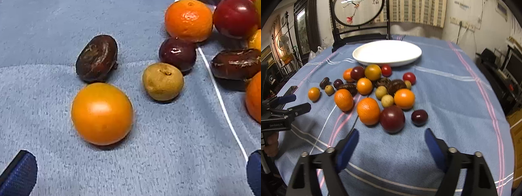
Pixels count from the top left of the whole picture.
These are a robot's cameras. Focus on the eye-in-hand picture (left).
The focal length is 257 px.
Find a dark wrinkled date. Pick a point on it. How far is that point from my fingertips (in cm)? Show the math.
Where the fingertips would meet: pixel (140, 148), depth ≈ 13.1 cm
Dark wrinkled date: pixel (97, 58), depth ≈ 17.9 cm
Forward = object depth - fingertip depth = 17.9 - 13.1 = 4.8 cm
Right of the fingertips ≈ -3.0 cm
Down from the fingertips ≈ -5.1 cm
Total distance = √(forward² + right² + down²) = √(4.8² + (-3.0)² + (-5.1)²) = 7.6 cm
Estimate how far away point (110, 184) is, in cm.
14.3
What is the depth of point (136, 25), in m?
0.235
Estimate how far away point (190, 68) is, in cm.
19.5
